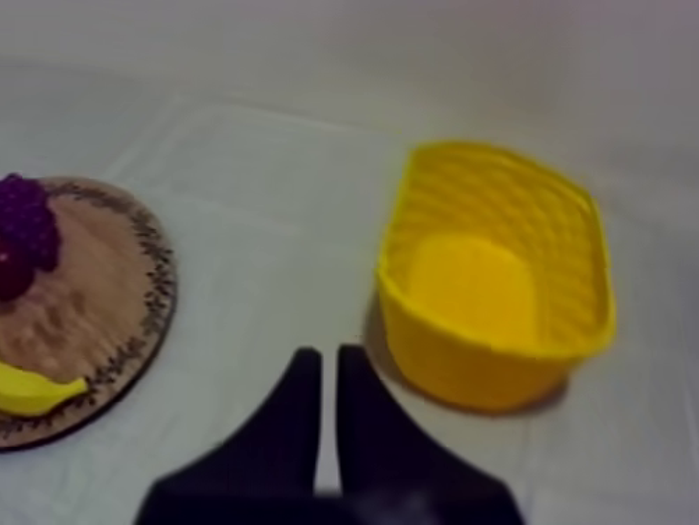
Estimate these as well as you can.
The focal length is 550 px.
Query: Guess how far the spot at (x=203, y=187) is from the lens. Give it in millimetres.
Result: 535 mm.
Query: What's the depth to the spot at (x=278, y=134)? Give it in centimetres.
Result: 61.2 cm.
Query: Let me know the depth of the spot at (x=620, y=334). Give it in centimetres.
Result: 48.1 cm.
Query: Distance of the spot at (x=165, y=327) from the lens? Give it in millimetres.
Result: 417 mm.
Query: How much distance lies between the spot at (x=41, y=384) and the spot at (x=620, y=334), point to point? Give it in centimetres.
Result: 50.5 cm.
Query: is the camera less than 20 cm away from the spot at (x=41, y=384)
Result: No.
